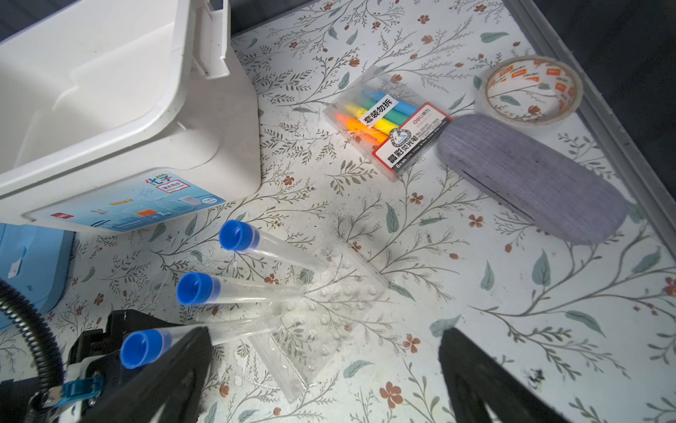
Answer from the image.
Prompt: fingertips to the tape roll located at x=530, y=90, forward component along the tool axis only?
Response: 23.9 centimeters ahead.

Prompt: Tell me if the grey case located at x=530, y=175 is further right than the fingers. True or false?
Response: true

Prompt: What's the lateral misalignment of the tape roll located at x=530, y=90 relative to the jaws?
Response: It comes to 24.4 centimeters to the right.

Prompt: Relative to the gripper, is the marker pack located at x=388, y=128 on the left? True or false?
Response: false

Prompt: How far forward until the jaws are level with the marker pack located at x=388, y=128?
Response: Looks like 23.9 centimeters.

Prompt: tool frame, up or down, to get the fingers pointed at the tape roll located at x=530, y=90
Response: It's up in the gripper's frame.

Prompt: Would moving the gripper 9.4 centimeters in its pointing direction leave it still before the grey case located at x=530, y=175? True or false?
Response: true

